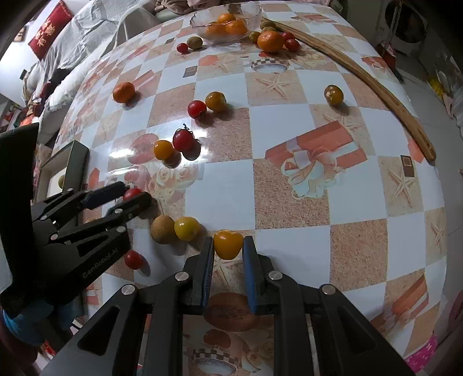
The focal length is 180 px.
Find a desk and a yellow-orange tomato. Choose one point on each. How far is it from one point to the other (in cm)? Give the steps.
Desk: at (289, 185), depth ≈ 14.8 cm
Yellow-orange tomato: at (228, 243), depth ≈ 11.5 cm
Gap in the image plane ≈ 6.8 cm
Depth gap = 14.8 - 11.5 = 3.3 cm
Distance = sqrt(gap in the image plane^2 + depth gap^2) = sqrt(6.8^2 + 3.3^2) = 7.6 cm
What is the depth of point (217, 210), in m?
0.16
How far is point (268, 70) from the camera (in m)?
0.18
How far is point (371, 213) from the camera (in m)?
0.12
